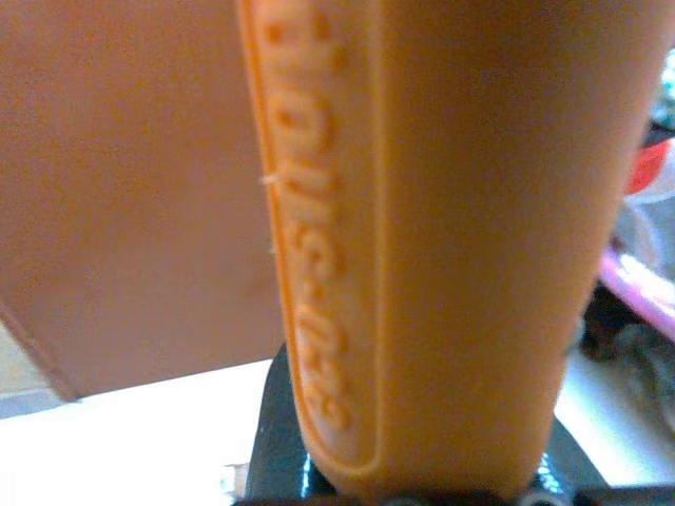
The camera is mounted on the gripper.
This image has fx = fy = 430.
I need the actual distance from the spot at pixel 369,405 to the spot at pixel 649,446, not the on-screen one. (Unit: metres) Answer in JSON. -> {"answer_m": 1.036}
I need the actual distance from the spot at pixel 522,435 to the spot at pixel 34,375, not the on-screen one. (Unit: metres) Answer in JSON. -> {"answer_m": 1.343}
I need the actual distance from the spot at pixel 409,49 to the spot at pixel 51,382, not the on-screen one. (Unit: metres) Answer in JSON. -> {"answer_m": 1.349}
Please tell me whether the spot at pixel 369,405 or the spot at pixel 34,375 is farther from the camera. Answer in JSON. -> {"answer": "spot at pixel 34,375"}
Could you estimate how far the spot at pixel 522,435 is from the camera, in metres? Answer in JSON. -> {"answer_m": 0.063}
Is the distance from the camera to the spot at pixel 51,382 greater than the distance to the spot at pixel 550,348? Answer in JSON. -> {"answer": true}
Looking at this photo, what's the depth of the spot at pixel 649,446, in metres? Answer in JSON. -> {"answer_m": 0.836}
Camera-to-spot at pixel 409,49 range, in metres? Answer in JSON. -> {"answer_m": 0.043}
